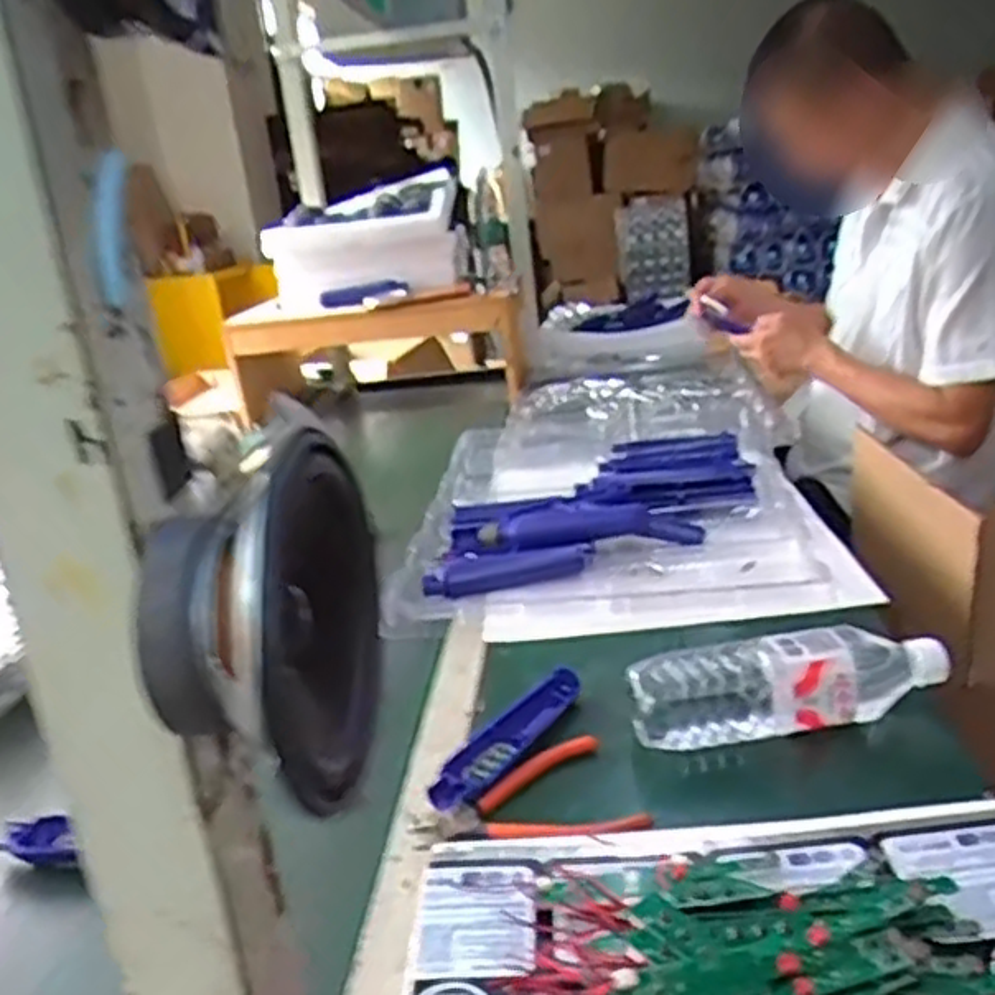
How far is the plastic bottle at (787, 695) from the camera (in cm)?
68.3
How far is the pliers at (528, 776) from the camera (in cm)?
63.2
